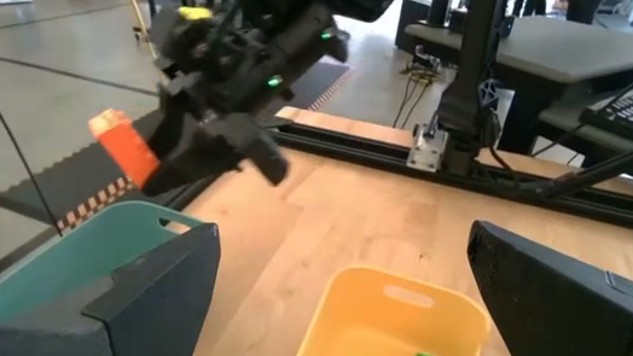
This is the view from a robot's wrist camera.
The depth gap between the spot at pixel (268, 311) and the farther spot at pixel (33, 71) is 2.84 m.
The depth gap between the spot at pixel (377, 326) and the farther spot at pixel (22, 76) is 2.74 m.
The depth gap between the spot at pixel (342, 196) and the farther spot at pixel (140, 63) is 3.01 m.
A string stretched from the spot at pixel (22, 76) to the spot at pixel (268, 311) would measure 3.74 m.
